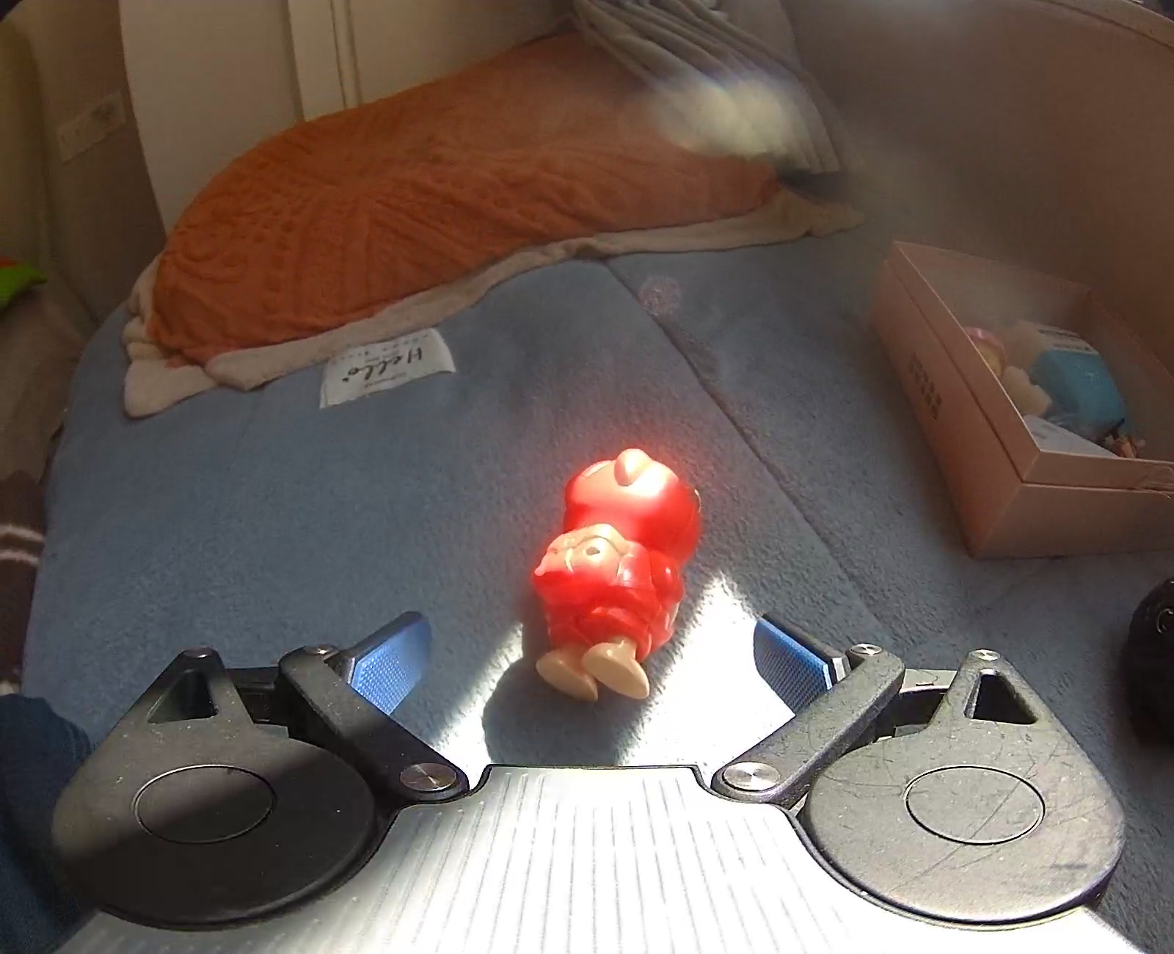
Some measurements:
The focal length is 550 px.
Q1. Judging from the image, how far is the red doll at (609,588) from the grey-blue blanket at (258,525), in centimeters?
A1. 18.7

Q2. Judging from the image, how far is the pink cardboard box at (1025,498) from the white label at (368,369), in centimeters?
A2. 36.8

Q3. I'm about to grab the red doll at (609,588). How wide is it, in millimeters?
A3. 46

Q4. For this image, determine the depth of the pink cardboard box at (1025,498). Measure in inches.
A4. 6.7

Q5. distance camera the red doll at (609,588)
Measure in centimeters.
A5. 16.1

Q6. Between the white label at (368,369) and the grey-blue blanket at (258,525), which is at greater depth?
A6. white label

